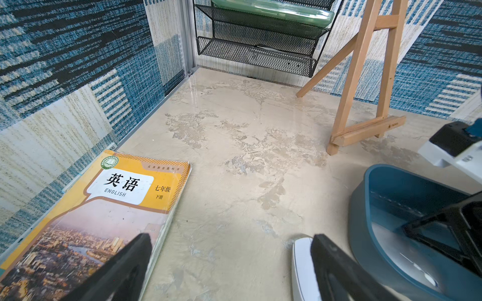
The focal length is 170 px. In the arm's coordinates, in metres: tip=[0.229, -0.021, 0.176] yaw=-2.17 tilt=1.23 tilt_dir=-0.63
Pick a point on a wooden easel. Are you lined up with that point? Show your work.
Wooden easel: at (345, 136)
Going straight down, the gripper lands at: (222, 283)
Error right in the image ≈ 0.221 m
Error up in the image ≈ 0.201 m
Image right, in the arm's axes = (cos(yaw), sin(yaw)) = (cos(-2.17), sin(-2.17)) = (-0.564, -0.826)
Image up, in the arm's axes = (-sin(yaw), cos(yaw)) = (0.826, -0.564)
Move = error right × image right + error up × image up = 0.221 × (-0.564, -0.826) + 0.201 × (0.826, -0.564) = (0.041, -0.296) m
Goal = tip + move = (0.229, -0.021) + (0.041, -0.296) = (0.270, -0.317) m
Length of the move = √(0.041² + (-0.296)²) = 0.299 m
Lined up (within 0.02 m)? 0.299 ≥ 0.02, so no
